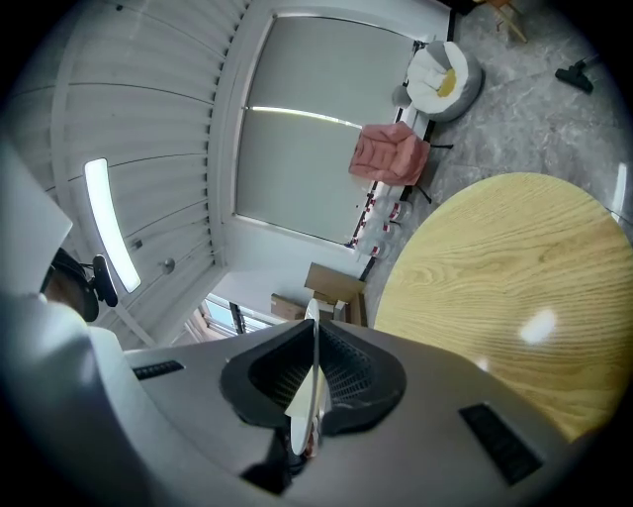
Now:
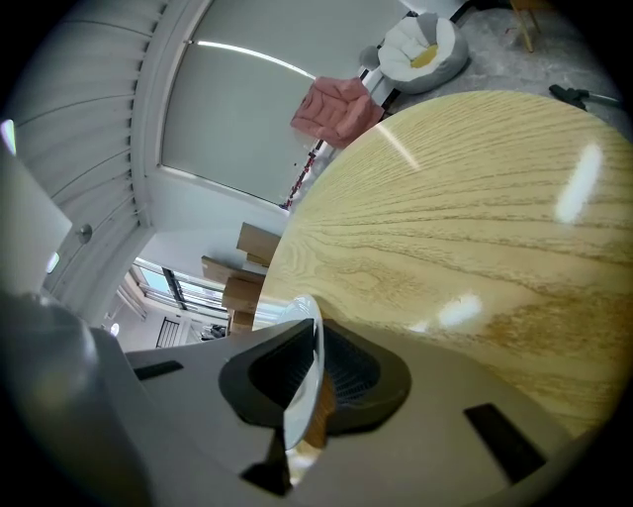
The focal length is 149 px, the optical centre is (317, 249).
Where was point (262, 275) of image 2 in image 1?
[327, 312]
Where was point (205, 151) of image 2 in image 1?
[274, 201]
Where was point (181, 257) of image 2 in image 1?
[251, 294]
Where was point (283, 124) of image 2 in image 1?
[341, 173]
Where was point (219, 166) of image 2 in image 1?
[287, 214]
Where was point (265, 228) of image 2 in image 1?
[332, 267]
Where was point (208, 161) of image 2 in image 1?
[277, 210]
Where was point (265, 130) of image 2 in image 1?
[325, 179]
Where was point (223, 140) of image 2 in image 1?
[289, 191]
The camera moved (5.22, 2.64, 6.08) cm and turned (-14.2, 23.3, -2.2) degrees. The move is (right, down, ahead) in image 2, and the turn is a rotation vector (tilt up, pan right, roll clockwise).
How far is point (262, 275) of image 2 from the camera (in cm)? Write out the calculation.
In image 1: (327, 312)
Lens distortion: small
With the camera's turn undone = (327, 312) rotated by (14.2, -23.3, 2.2) degrees = (264, 273)
Disparity in x = 264 − 262 = 2 px, too small to triangulate
Depth by eye ≈ 231.9 cm
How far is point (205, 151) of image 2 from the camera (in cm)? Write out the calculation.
In image 1: (274, 201)
Lens distortion: too large to triangulate
Depth by eye ≈ 129.7 cm
